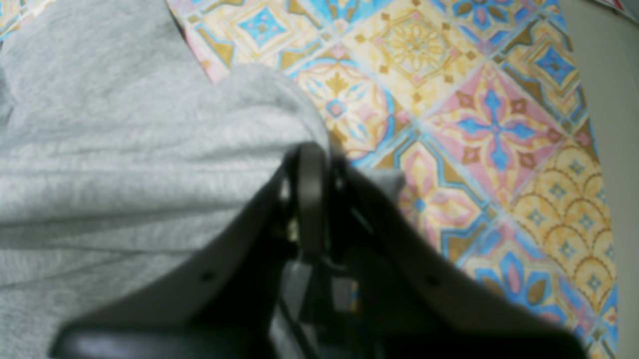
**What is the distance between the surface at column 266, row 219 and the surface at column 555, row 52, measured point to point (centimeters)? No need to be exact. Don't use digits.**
thirty-one centimetres

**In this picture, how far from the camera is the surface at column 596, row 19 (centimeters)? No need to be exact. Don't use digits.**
twenty-six centimetres

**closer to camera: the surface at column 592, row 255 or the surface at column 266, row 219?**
the surface at column 266, row 219

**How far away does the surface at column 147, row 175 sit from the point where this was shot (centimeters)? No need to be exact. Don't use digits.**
fifteen centimetres

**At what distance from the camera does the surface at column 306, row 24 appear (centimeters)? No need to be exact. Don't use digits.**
twenty-two centimetres

